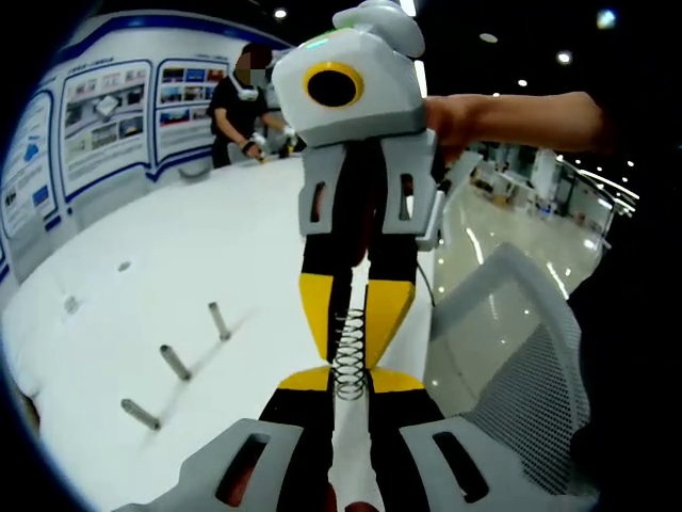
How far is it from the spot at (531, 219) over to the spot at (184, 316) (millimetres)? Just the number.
5702
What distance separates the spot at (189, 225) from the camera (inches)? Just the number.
19.4
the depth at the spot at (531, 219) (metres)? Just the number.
3.728
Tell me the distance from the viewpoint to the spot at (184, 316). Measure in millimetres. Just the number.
264
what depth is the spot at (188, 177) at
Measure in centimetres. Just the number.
80.2
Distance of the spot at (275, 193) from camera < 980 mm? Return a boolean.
True
